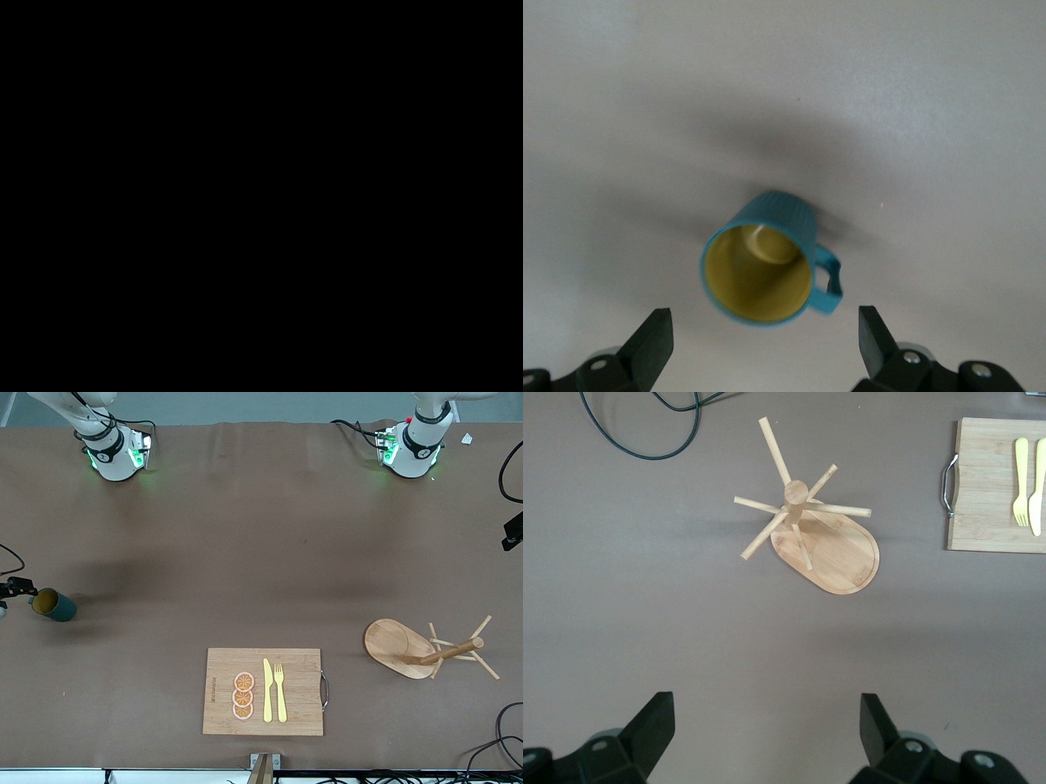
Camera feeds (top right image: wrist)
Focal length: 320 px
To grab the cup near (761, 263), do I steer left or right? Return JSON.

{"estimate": "left"}

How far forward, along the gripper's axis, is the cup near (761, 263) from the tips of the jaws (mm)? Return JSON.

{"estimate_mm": 133}

